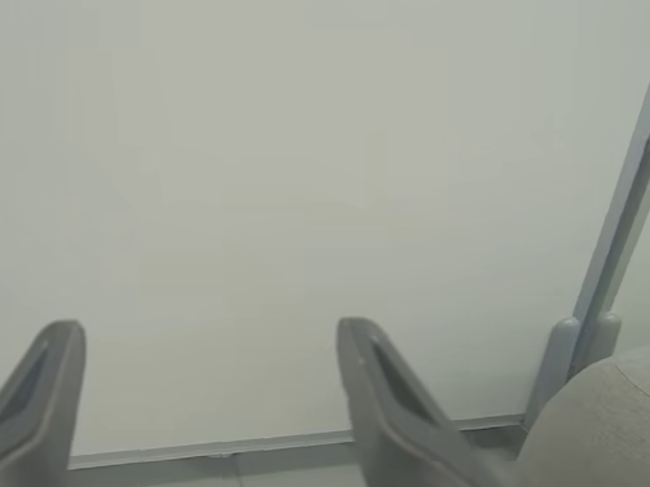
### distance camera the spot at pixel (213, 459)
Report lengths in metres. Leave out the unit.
0.892

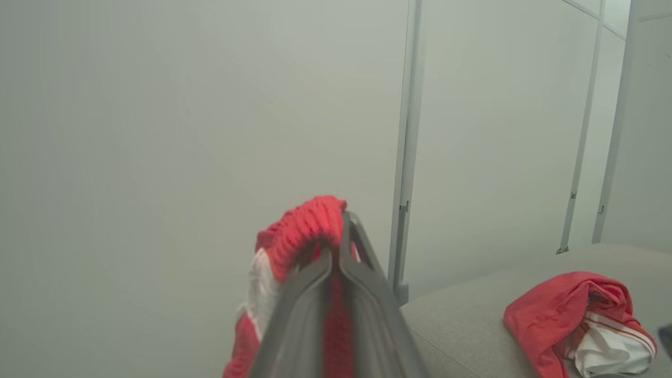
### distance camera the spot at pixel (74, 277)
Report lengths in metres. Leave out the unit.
0.551

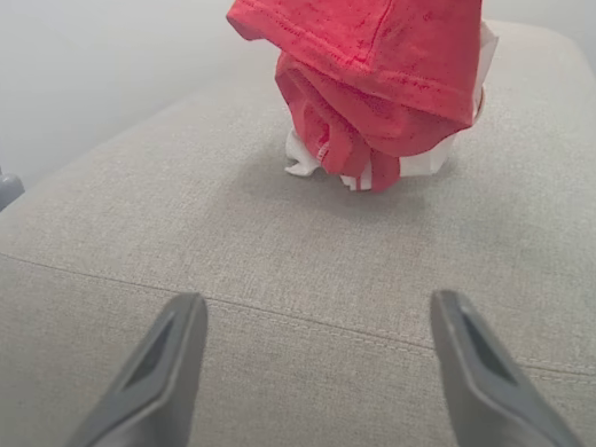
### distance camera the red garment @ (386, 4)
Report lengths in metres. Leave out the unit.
0.327

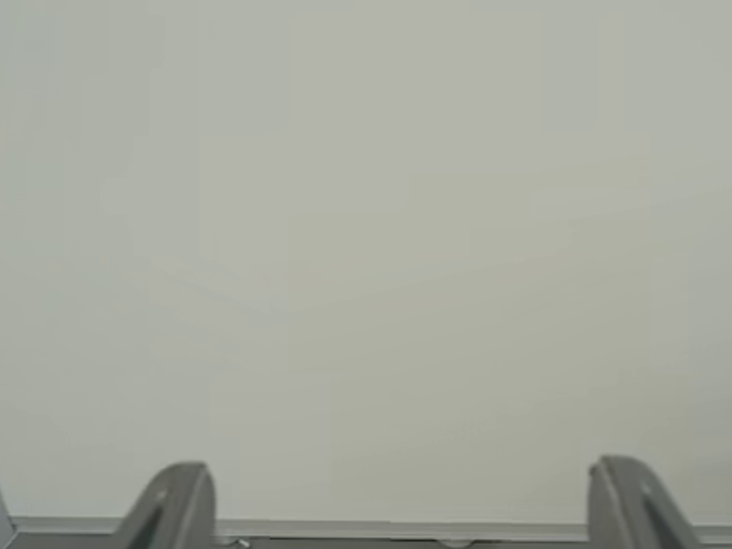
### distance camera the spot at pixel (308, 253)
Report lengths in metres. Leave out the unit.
0.786

